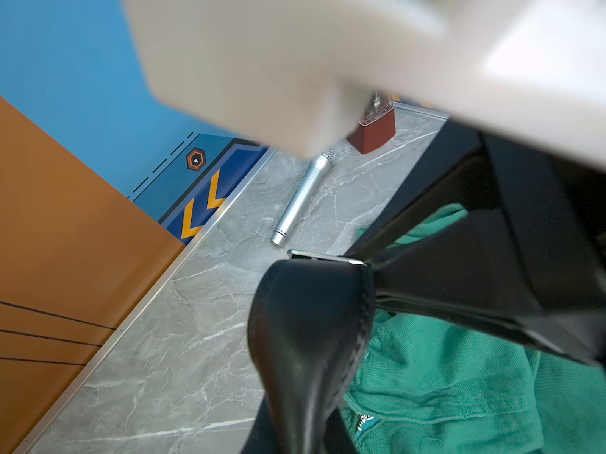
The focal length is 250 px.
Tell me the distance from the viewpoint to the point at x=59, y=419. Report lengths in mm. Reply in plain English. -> Estimated at 432 millimetres.
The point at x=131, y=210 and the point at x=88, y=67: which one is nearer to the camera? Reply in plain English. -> Should be the point at x=88, y=67.
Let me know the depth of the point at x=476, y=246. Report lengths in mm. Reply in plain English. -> I'd say 59 millimetres.
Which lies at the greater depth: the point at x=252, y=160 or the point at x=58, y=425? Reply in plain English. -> The point at x=252, y=160 is further away.
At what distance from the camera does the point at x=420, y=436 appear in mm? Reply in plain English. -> Roughly 264 millimetres from the viewpoint.
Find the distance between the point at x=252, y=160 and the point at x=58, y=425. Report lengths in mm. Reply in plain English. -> The distance is about 591 millimetres.
